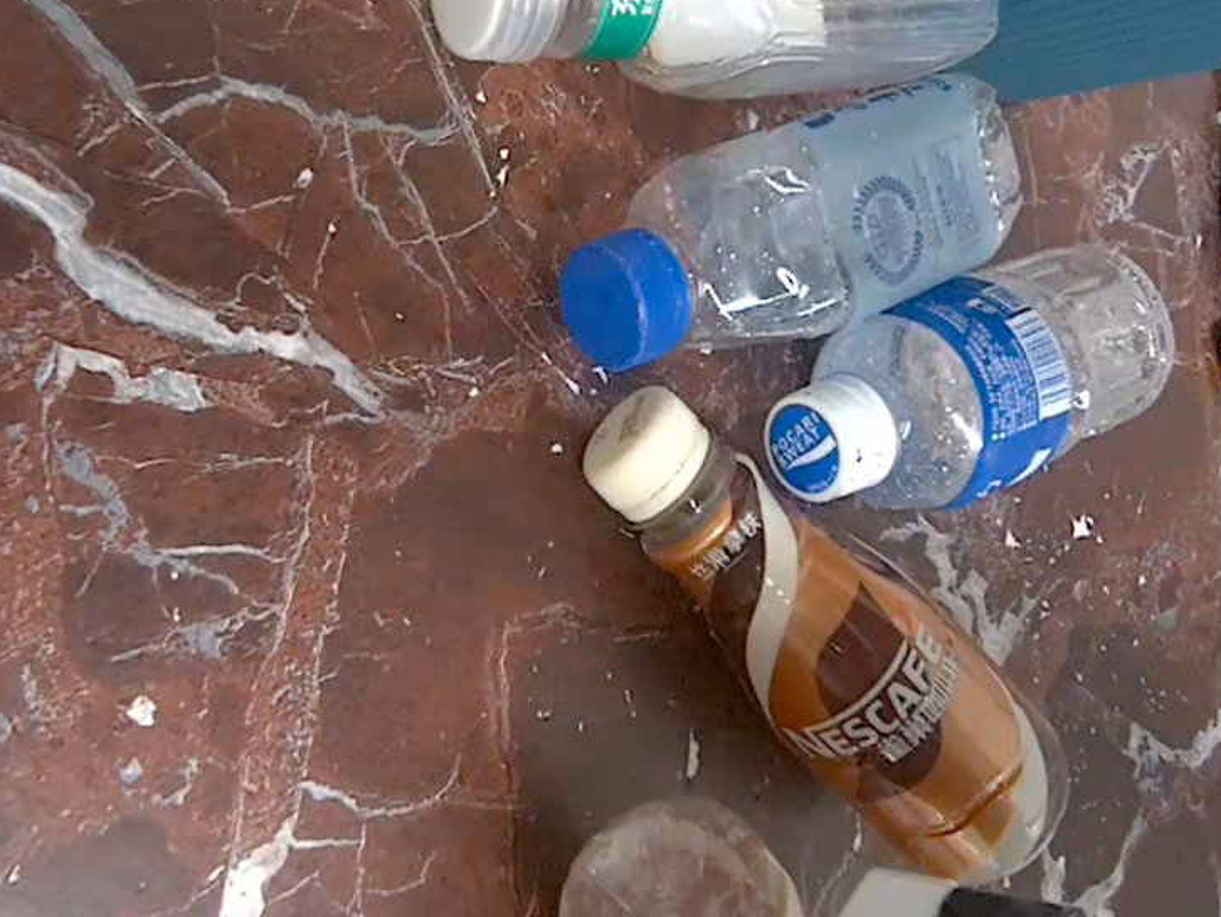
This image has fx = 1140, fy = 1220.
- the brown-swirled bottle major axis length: 16.7 cm
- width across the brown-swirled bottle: 4.9 cm
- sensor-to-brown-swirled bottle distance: 30.1 cm
